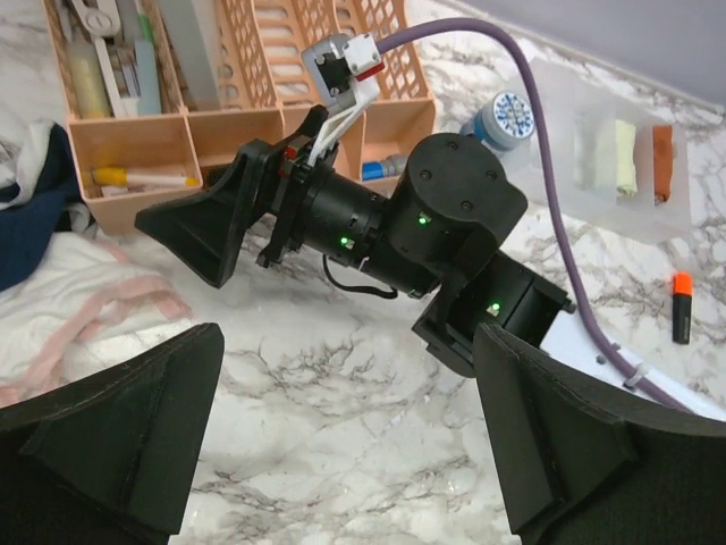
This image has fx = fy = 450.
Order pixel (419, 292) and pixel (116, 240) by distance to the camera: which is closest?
Pixel (419, 292)
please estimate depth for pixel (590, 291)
601 millimetres
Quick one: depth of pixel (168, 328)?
401 millimetres
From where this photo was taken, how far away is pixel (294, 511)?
408 millimetres
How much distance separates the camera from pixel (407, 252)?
275 millimetres
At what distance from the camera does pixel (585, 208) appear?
594 millimetres
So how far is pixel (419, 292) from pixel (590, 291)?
393 millimetres
